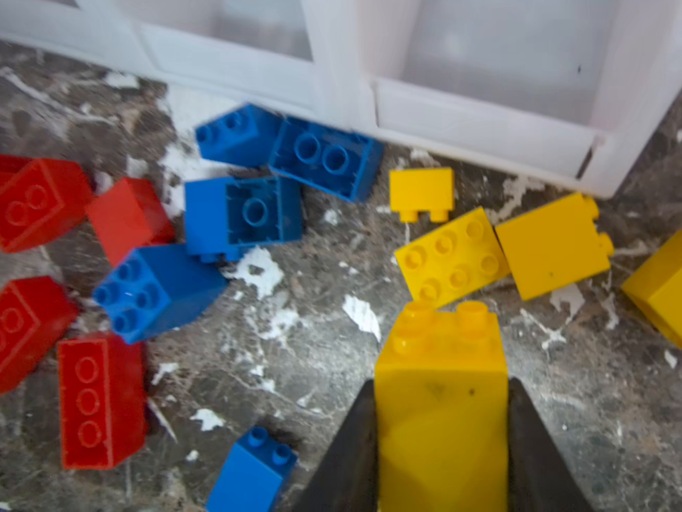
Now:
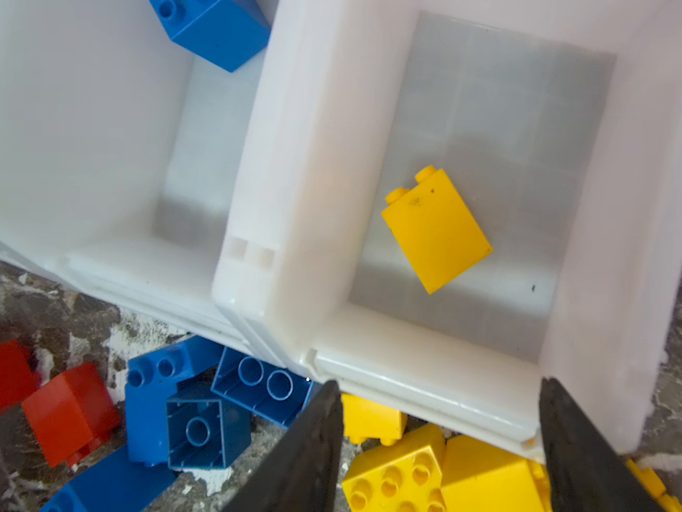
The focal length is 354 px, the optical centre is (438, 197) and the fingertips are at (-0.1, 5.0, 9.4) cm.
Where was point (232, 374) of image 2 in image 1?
[289, 152]
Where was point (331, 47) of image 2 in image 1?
out of view
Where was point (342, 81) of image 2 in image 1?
out of view
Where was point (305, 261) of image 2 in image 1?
out of view
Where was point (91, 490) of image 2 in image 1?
[155, 260]
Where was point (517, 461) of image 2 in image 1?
[573, 193]
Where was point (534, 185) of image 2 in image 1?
out of view
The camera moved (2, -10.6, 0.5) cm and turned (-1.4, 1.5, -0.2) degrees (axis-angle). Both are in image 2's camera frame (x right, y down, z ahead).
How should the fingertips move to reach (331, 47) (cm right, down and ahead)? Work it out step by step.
In image 1: out of view, so can't triangulate
Depth ≈ 10.6 cm
Right of the camera ≈ -3.2 cm
Down from the camera ≈ -4.2 cm
Offset = (right, down, depth) - fingertips = (-3.2, -4.2, 10.6) - (-0.1, 5.0, 9.4) = (-3.1, -9.2, 1.2) cm
Between the fingers? no
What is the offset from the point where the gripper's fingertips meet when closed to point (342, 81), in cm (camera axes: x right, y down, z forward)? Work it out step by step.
In image 1: out of view, so can't triangulate
Depth ≈ 11.5 cm
Right of the camera ≈ -3.1 cm
Down from the camera ≈ -3.6 cm
Offset = (right, down, depth) - fingertips = (-3.1, -3.6, 11.5) - (-0.1, 5.0, 9.4) = (-3.0, -8.6, 2.1) cm
Between the fingers? no
